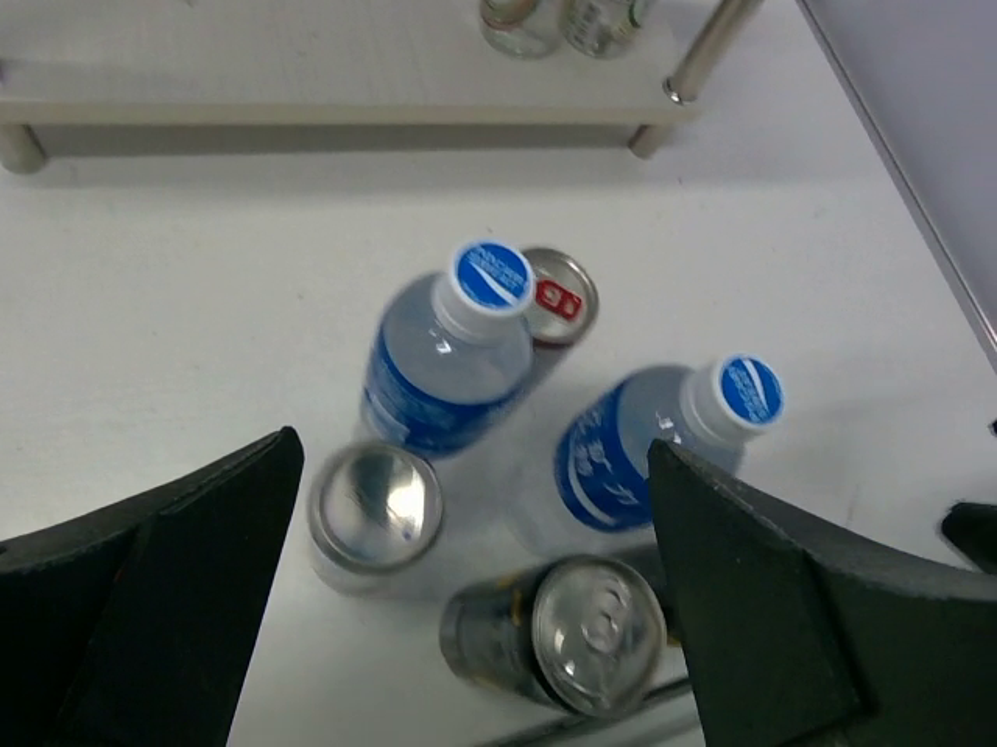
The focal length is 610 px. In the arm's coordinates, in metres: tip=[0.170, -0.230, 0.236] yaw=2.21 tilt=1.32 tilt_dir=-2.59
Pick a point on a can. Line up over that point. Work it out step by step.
Can: at (566, 634)
Spot straight below the gripper: (404, 518)
Gap right in the image ≈ 0.059 m
Gap up in the image ≈ -0.039 m
Image right, in the arm's axes = (cos(yaw), sin(yaw)) = (cos(2.21), sin(2.21)) = (-0.597, 0.803)
Image up, in the arm's axes = (-sin(yaw), cos(yaw)) = (-0.803, -0.597)
Move = gap right × image right + gap up × image up = 0.059 × (-0.597, 0.803) + (-0.039) × (-0.803, -0.597) = (-0.004, 0.071) m
Goal = tip + move = (0.170, -0.230) + (-0.004, 0.071) = (0.166, -0.159) m
Distance to move = √((-0.004)² + 0.071²) = 0.071 m
Lined up before the move (within 0.02 m)? 0.071 ≥ 0.02, so no
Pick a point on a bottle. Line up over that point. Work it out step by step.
Bottle: at (452, 357)
Spot straight below the gripper: (404, 518)
Gap right in the image ≈ 0.007 m
Gap up in the image ≈ 0.051 m
Image right, in the arm's axes = (cos(yaw), sin(yaw)) = (cos(2.21), sin(2.21)) = (-0.597, 0.803)
Image up, in the arm's axes = (-sin(yaw), cos(yaw)) = (-0.803, -0.597)
Move = gap right × image right + gap up × image up = 0.007 × (-0.597, 0.803) + 0.051 × (-0.803, -0.597) = (-0.045, -0.025) m
Goal = tip + move = (0.170, -0.230) + (-0.045, -0.025) = (0.125, -0.255) m
Distance to move = √((-0.045)² + (-0.025)²) = 0.051 m
Lined up before the move (within 0.02 m)? 0.051 ≥ 0.02, so no
